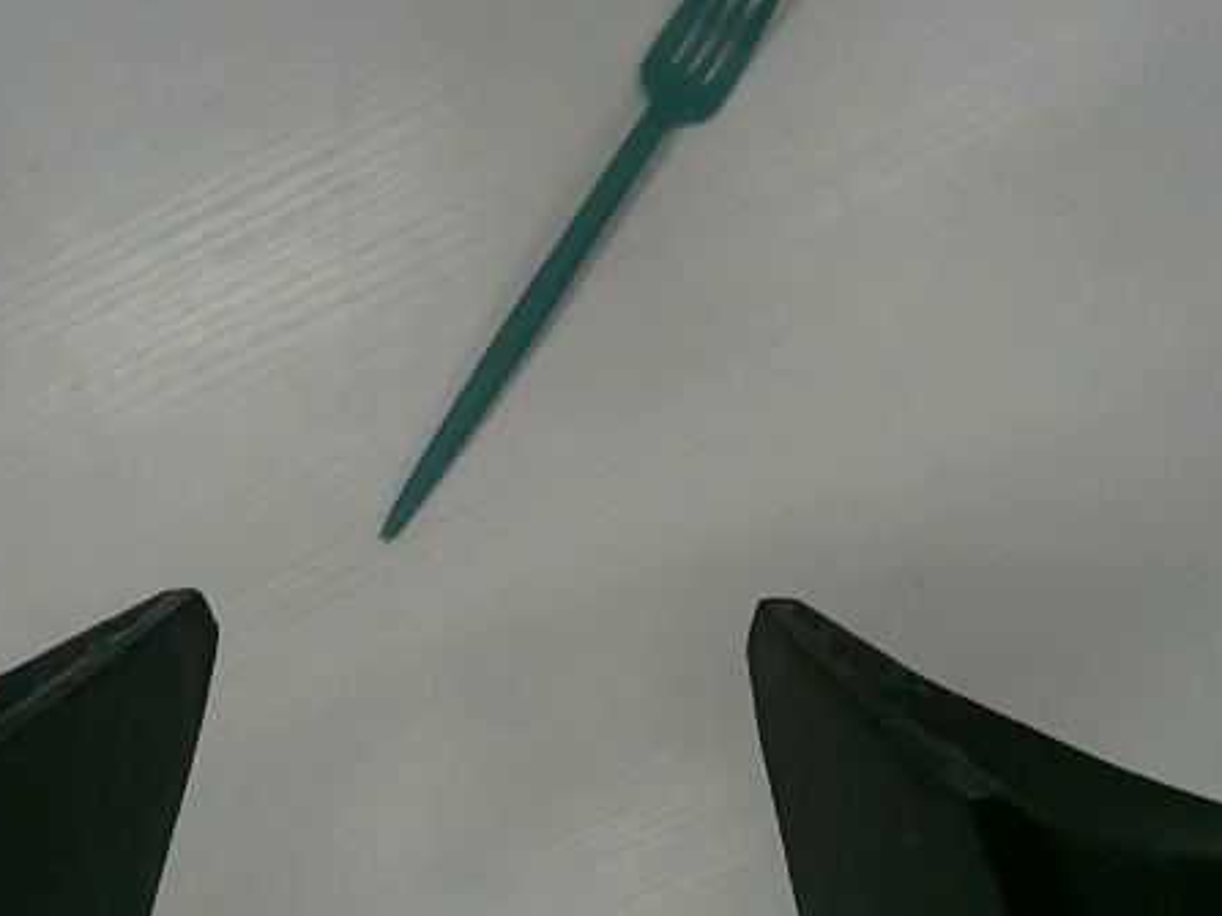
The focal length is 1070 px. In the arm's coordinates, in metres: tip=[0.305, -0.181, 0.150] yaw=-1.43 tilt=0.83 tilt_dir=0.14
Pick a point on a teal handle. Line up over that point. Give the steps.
Teal handle: at (539, 302)
Spot straight below the gripper: (503, 531)
Gap right in the image: about 0.009 m
Gap up in the image: about 0.059 m
Image right, in the arm's axes = (cos(yaw), sin(yaw)) = (cos(-1.43), sin(-1.43)) = (0.140, -0.990)
Image up, in the arm's axes = (-sin(yaw), cos(yaw)) = (0.990, 0.140)
Move = gap right * image right + gap up * image up = 0.009 * (0.140, -0.990) + 0.059 * (0.990, 0.140) = (0.060, -0.001) m
New position = tip + move = (0.305, -0.181) + (0.060, -0.001) = (0.365, -0.182) m
Length of the move = sqrt(0.060^2 + (-0.001)^2) = 0.060 m
Lined up already (within 0.02 m)? 0.060 >= 0.02, so no
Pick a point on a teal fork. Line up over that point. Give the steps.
Teal fork: at (709, 39)
Spot straight below the gripper: (503, 531)
Gap right in the image: about 0.052 m
Gap up in the image: about 0.124 m
Image right, in the arm's axes = (cos(yaw), sin(yaw)) = (cos(-1.43), sin(-1.43)) = (0.140, -0.990)
Image up, in the arm's axes = (-sin(yaw), cos(yaw)) = (0.990, 0.140)
Move = gap right * image right + gap up * image up = 0.052 * (0.140, -0.990) + 0.124 * (0.990, 0.140) = (0.130, -0.034) m
New position = tip + move = (0.305, -0.181) + (0.130, -0.034) = (0.435, -0.215) m
Length of the move = sqrt(0.130^2 + (-0.034)^2) = 0.134 m
Lined up already (within 0.02 m)? 0.134 >= 0.02, so no
